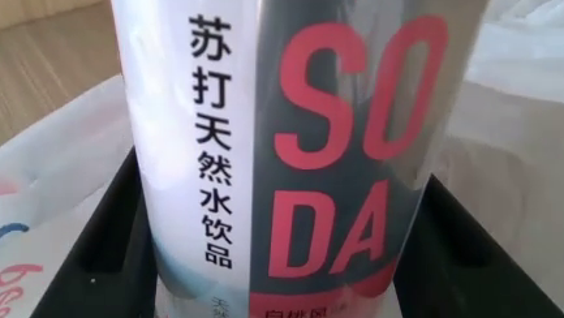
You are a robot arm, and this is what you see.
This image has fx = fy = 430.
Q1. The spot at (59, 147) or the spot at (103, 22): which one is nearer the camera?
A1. The spot at (59, 147)

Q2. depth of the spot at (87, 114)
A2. 19.2 cm

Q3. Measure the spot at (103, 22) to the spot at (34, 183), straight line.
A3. 24.0 cm

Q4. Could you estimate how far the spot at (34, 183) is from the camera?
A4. 17.9 cm

